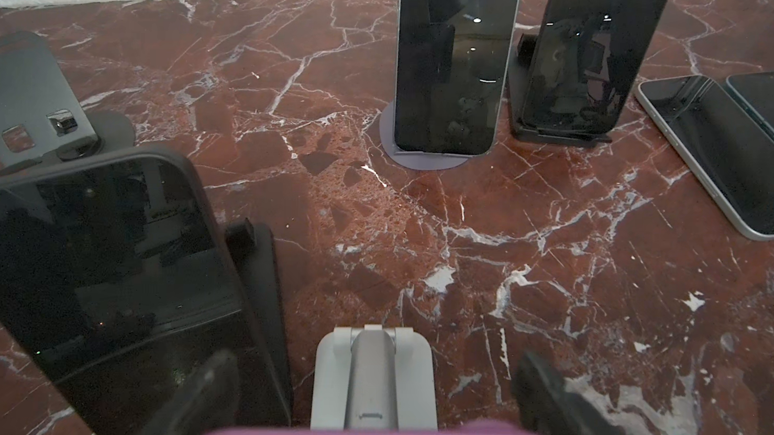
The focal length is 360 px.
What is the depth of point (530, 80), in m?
0.27
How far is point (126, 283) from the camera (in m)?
0.12
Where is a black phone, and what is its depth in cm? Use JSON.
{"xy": [89, 263], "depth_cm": 11.2}
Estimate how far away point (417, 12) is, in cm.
21.7
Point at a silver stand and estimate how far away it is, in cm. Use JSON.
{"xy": [374, 381], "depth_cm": 15.6}
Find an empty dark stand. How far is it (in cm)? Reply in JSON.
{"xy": [18, 88], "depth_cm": 24.8}
